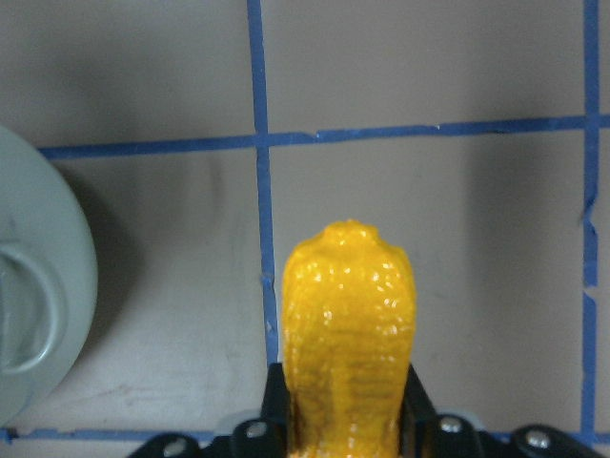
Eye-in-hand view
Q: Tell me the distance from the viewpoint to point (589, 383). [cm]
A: 32.9cm or so.
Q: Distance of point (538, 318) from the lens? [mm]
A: Point (538, 318) sits about 327mm away.
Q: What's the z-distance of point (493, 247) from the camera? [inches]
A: It's roughly 12.8in from the lens.
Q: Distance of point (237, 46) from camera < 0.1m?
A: No.
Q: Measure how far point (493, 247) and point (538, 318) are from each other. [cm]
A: Close to 6.3cm.
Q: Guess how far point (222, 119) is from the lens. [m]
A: Looks like 0.333m.
